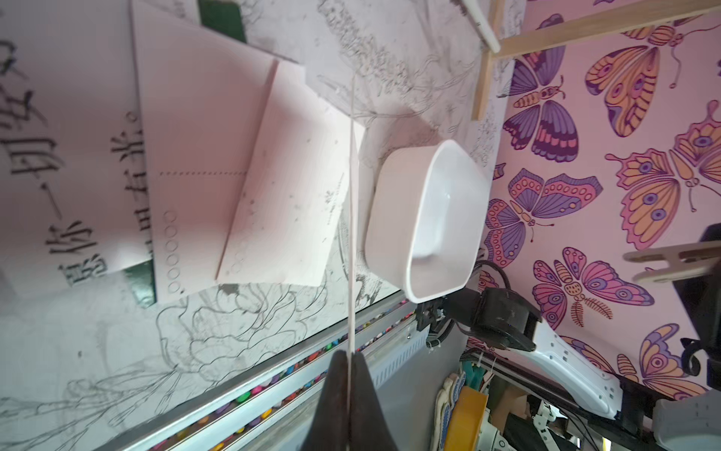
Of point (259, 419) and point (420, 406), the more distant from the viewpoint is point (420, 406).
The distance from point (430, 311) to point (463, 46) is 40.6 cm.
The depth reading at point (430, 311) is 44.3 cm.
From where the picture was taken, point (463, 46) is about 38.8 cm away.
